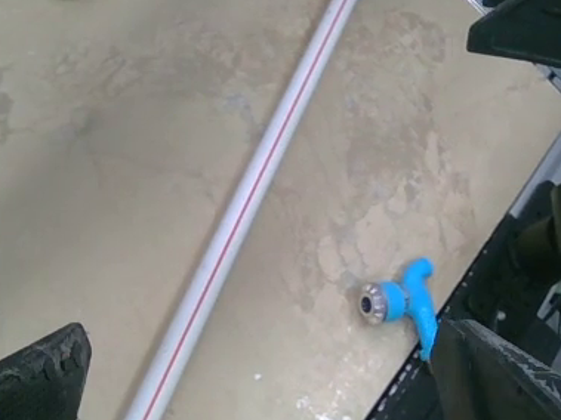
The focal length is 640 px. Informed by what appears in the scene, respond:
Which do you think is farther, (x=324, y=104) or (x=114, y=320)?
(x=324, y=104)

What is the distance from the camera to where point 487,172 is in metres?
0.69

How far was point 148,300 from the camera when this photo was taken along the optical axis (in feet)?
1.71

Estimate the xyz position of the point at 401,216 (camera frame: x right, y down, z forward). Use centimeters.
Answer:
(12.2, 0.7, 63.3)

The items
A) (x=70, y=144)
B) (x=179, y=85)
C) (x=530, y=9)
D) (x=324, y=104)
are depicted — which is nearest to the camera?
(x=530, y=9)

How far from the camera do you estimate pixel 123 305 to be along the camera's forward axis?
51.2 cm

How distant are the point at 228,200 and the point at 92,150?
12.4cm

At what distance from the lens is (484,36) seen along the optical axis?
289 millimetres

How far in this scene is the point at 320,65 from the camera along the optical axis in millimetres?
637

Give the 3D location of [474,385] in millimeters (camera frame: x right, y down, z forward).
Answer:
(40, 36, 128)

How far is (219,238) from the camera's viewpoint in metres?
0.54

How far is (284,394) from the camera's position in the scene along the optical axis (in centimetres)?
53.0

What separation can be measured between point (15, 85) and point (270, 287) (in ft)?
0.91

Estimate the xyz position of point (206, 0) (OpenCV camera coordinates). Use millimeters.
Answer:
(-73, -208, 644)

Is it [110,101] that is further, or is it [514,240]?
[514,240]

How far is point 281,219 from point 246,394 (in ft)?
0.53

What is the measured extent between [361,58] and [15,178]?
1.213 ft

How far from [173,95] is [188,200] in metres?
0.10

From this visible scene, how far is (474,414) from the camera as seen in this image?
4.97 inches

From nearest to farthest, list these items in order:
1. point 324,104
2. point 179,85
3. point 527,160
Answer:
point 179,85 < point 324,104 < point 527,160

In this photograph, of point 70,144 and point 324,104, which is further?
point 324,104

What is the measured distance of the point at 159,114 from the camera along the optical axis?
582mm

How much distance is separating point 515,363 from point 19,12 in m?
0.57
